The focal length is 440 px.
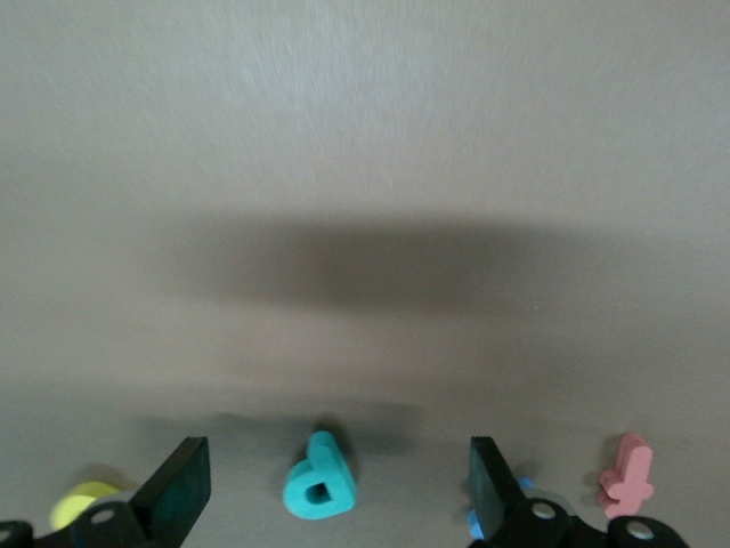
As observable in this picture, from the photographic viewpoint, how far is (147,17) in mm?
132

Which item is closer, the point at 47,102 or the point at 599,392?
the point at 47,102

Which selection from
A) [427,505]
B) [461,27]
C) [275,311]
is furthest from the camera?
[427,505]

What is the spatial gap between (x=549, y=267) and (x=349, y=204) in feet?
0.238

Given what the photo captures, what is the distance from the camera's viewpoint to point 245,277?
154 mm

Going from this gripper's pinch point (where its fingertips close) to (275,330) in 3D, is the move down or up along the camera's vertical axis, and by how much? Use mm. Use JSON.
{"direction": "up", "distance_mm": 44}

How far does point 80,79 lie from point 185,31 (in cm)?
3.7

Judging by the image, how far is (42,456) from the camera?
17.1 centimetres

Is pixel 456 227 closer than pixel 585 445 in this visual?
Yes

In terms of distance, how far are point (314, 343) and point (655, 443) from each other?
140mm

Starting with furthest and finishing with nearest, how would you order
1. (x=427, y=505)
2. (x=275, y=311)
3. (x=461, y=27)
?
(x=427, y=505) > (x=275, y=311) > (x=461, y=27)

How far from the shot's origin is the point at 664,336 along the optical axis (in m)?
0.161

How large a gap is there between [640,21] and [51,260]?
0.206 m

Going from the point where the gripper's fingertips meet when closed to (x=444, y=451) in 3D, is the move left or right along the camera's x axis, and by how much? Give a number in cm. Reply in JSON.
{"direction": "right", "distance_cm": 4.0}

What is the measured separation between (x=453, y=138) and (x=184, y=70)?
0.286ft

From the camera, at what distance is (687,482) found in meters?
0.178

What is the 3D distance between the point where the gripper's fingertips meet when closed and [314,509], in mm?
30

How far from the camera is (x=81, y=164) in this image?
0.143m

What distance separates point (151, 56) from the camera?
0.443 ft

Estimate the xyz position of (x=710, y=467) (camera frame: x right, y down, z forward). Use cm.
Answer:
(13.7, 7.6, 17.6)

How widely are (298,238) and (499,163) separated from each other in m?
0.071

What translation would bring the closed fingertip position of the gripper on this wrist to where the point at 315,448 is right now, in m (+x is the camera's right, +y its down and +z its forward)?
(-0.010, 0.001, 0.002)

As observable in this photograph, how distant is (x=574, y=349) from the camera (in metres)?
0.162

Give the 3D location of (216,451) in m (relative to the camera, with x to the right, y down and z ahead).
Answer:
(-0.059, 0.067, 0.171)

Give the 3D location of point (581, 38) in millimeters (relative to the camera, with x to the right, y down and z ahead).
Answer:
(66, -74, 135)

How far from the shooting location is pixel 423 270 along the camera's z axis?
0.154m
